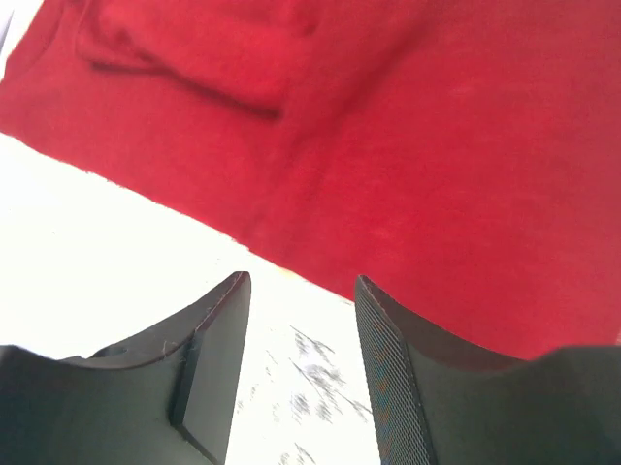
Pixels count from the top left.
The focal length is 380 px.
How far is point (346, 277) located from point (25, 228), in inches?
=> Looks like 10.7 in.
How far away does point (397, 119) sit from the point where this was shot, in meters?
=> That's 0.211 m.
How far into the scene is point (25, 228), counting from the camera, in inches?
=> 12.3 in or so.
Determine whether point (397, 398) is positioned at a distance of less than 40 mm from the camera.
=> No
